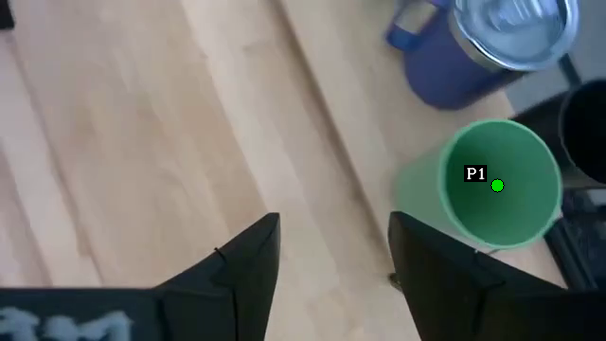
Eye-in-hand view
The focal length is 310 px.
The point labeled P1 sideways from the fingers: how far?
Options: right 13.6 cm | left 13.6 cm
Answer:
right 13.6 cm
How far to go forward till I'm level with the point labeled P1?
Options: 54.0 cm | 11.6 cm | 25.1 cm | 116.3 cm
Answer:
11.6 cm
